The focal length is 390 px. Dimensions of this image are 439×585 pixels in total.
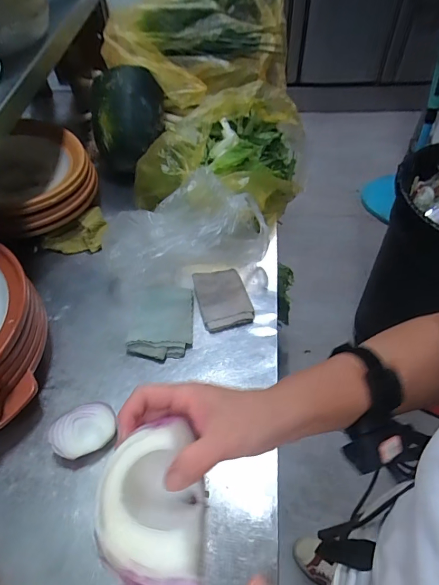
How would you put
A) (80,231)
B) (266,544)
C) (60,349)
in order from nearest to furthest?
(266,544) < (60,349) < (80,231)

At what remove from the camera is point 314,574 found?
43.42 inches

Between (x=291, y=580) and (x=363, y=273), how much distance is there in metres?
1.385

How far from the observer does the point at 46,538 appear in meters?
0.545

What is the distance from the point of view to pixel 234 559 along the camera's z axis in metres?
0.512

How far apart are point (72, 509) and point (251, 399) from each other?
1.479ft

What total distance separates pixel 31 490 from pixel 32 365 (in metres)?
0.204

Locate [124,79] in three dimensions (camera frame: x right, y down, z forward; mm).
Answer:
(-232, -510, 1011)

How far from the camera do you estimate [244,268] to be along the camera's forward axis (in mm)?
873

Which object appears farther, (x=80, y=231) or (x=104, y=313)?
(x=80, y=231)

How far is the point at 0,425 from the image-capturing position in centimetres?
59.5

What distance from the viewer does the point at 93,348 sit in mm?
757

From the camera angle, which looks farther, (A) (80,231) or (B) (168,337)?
(A) (80,231)

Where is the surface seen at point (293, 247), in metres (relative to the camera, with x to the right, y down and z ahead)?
(0.369, -0.213, 2.009)

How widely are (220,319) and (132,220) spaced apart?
0.253 metres

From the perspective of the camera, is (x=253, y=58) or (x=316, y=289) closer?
(x=253, y=58)

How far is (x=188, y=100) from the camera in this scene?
1.083 metres

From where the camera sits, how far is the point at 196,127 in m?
1.025

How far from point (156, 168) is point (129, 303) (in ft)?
1.192

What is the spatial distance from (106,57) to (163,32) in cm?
16.6

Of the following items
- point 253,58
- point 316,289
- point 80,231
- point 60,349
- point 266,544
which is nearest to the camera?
point 266,544

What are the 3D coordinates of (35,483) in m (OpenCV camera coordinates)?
(-0.300, 0.311, 0.594)

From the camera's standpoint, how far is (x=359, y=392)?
1.104ft
